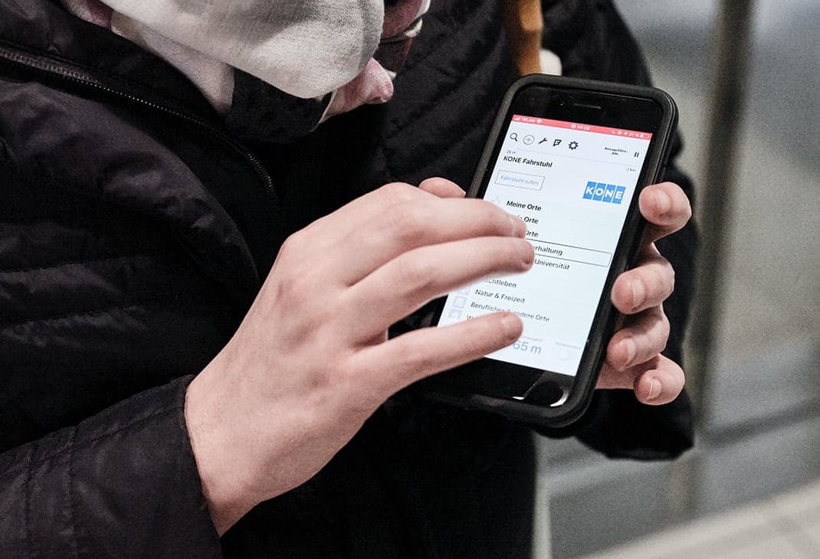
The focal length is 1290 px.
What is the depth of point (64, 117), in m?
0.451
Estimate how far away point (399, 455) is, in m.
0.530
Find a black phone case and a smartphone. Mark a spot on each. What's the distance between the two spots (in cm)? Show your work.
Black phone case: pixel (620, 263), depth ≈ 50.5 cm
Smartphone: pixel (569, 237), depth ≈ 52.3 cm
Difference in the image plane ≈ 2.1 cm
Depth difference = 52.3 − 50.5 = 1.8 cm
Straight-line distance = √(difference in the image plane² + depth difference²) = √(2.1² + 1.8²) = 2.8 cm
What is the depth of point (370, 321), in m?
0.415
